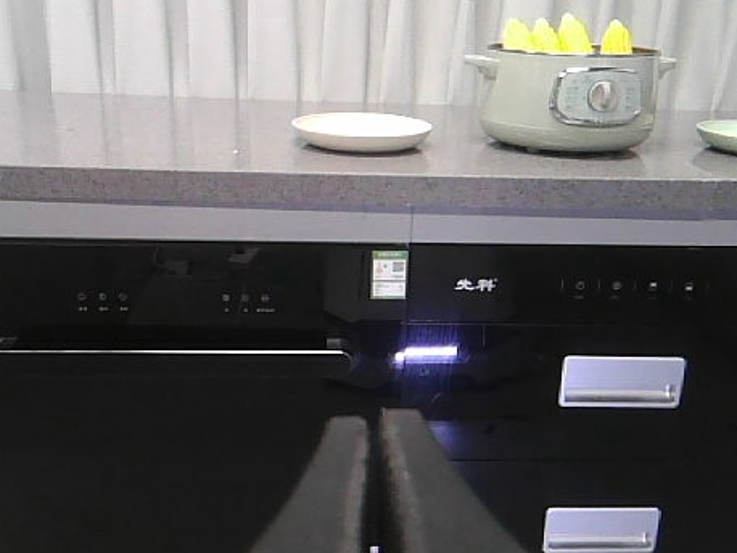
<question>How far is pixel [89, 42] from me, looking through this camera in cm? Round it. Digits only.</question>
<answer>149</answer>
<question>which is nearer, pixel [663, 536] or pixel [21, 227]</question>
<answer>pixel [21, 227]</answer>
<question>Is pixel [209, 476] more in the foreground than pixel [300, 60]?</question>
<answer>yes</answer>
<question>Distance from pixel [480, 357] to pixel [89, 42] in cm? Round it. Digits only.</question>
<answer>97</answer>
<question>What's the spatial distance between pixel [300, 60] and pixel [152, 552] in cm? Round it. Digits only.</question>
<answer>91</answer>
